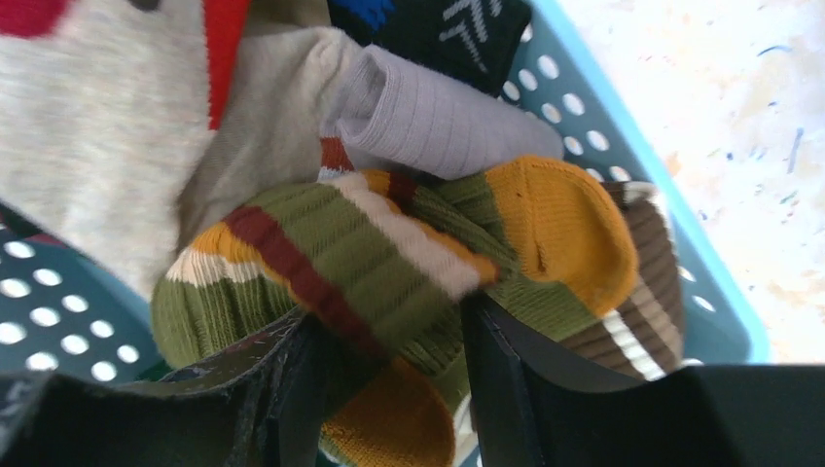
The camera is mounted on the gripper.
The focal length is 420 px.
Figure out whether the basket @ (584, 108) lies left or right of the hand.
With respect to the fingers, the basket @ (584, 108) is located on the right.
Figure out whether the grey ribbed sock @ (438, 121) lies left or right of the hand.
With respect to the fingers, the grey ribbed sock @ (438, 121) is located on the right.
How far must I translate sideways so my jaws align with the green striped sock @ (389, 244)?
The TCP must translate sideways to align with the green striped sock @ (389, 244), by 2 millimeters left.
Estimate how much forward motion is left before the fingertips draw even with the grey ribbed sock @ (438, 121).
The grey ribbed sock @ (438, 121) lies ahead of the gripper tips, along the gripper axis, by 17 millimeters.
Along the gripper's pointing direction, would the basket @ (584, 108) lie beyond a 60 millimeters advance?
no
